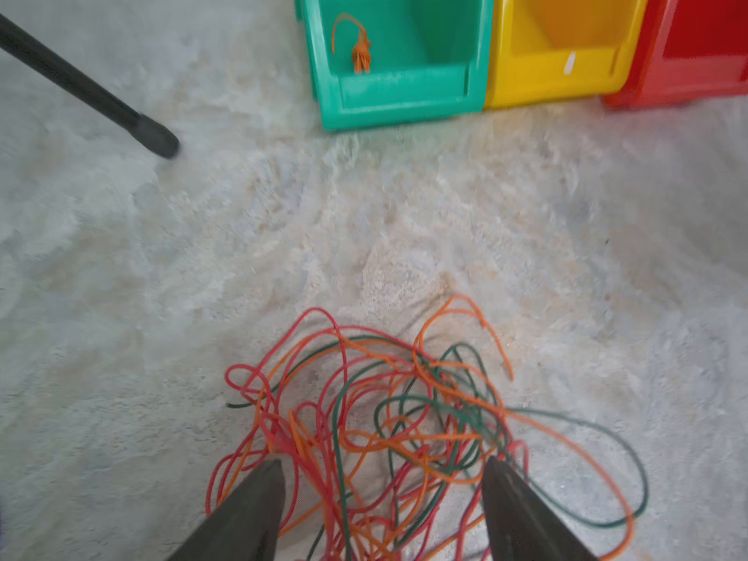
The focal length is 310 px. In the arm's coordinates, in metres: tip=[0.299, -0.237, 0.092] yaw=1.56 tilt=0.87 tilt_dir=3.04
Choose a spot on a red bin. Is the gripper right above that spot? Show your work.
Red bin: pixel (706, 43)
Spot straight below the gripper: (368, 456)
Offset right in the image ~ 0.294 m
Offset up in the image ~ 0.308 m
Image right, in the arm's axes = (cos(yaw), sin(yaw)) = (cos(1.56), sin(1.56)) = (0.011, 1.000)
Image up, in the arm's axes = (-sin(yaw), cos(yaw)) = (-1.000, 0.011)
Move = offset right * image right + offset up * image up = 0.294 * (0.011, 1.000) + 0.308 * (-1.000, 0.011) = (-0.305, 0.297) m
Goal = tip + move = (0.299, -0.237) + (-0.305, 0.297) = (-0.006, 0.060) m
Length of the move = sqrt((-0.305)**2 + 0.297**2) = 0.426 m
Lined up (within 0.02 m)? 0.426 >= 0.02, so no
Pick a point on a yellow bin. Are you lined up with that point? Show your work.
Yellow bin: pixel (563, 63)
Spot straight below the gripper: (368, 456)
Offset right in the image ~ 0.138 m
Offset up in the image ~ 0.248 m
Image right, in the arm's axes = (cos(yaw), sin(yaw)) = (cos(1.56), sin(1.56)) = (0.011, 1.000)
Image up, in the arm's axes = (-sin(yaw), cos(yaw)) = (-1.000, 0.011)
Move = offset right * image right + offset up * image up = 0.138 * (0.011, 1.000) + 0.248 * (-1.000, 0.011) = (-0.246, 0.141) m
Goal = tip + move = (0.299, -0.237) + (-0.246, 0.141) = (0.053, -0.096) m
Length of the move = sqrt((-0.246)**2 + 0.141**2) = 0.284 m
Lined up (within 0.02 m)? 0.284 >= 0.02, so no
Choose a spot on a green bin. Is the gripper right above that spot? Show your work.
Green bin: pixel (426, 80)
Spot straight below the gripper: (368, 456)
Offset right in the image ~ 0.034 m
Offset up in the image ~ 0.220 m
Image right, in the arm's axes = (cos(yaw), sin(yaw)) = (cos(1.56), sin(1.56)) = (0.011, 1.000)
Image up, in the arm's axes = (-sin(yaw), cos(yaw)) = (-1.000, 0.011)
Move = offset right * image right + offset up * image up = 0.034 * (0.011, 1.000) + 0.220 * (-1.000, 0.011) = (-0.220, 0.036) m
Goal = tip + move = (0.299, -0.237) + (-0.220, 0.036) = (0.079, -0.201) m
Length of the move = sqrt((-0.220)**2 + 0.036**2) = 0.223 m
Lined up (within 0.02 m)? 0.223 >= 0.02, so no
